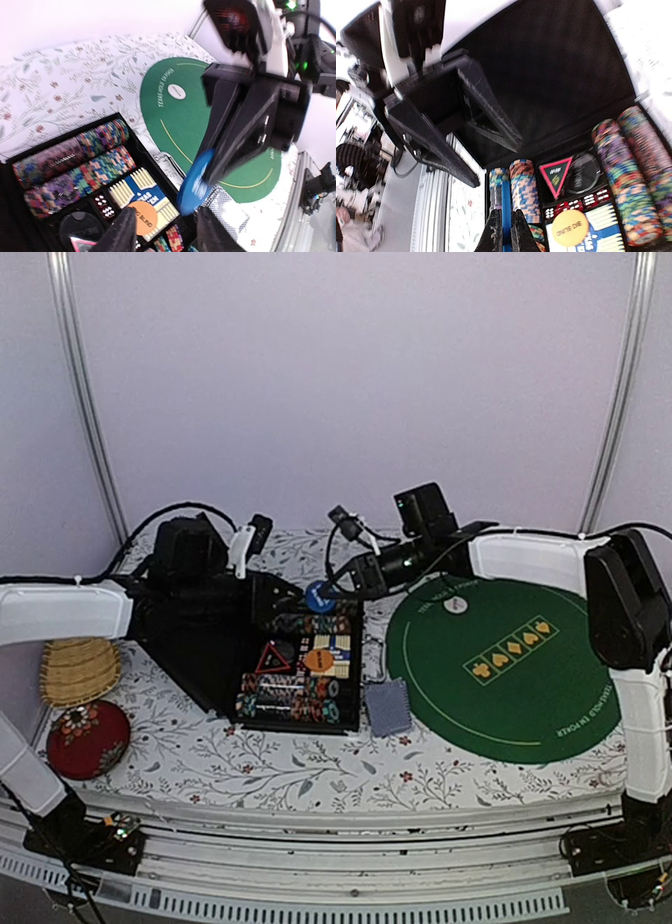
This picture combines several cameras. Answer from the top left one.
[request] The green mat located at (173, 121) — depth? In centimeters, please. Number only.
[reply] 38.3
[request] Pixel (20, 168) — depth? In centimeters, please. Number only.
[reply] 16.9
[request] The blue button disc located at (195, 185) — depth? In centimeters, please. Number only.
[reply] 10.9
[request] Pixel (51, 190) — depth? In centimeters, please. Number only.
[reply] 17.5
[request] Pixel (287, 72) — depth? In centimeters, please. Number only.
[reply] 14.3
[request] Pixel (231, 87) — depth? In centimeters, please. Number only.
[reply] 13.0
